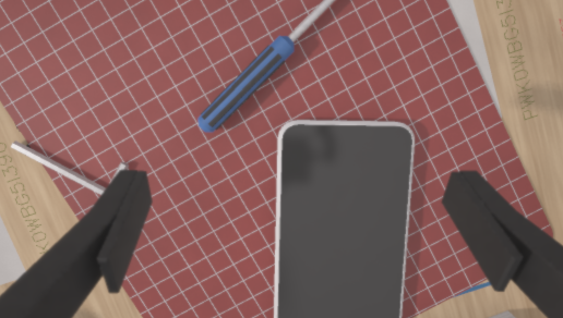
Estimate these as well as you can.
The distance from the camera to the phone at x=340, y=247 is 21.8 cm.
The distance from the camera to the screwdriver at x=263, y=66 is 19.4 cm.
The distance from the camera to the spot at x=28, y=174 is 21.0 cm.
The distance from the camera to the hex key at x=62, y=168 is 20.6 cm.
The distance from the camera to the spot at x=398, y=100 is 21.3 cm.
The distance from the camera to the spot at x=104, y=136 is 20.7 cm.
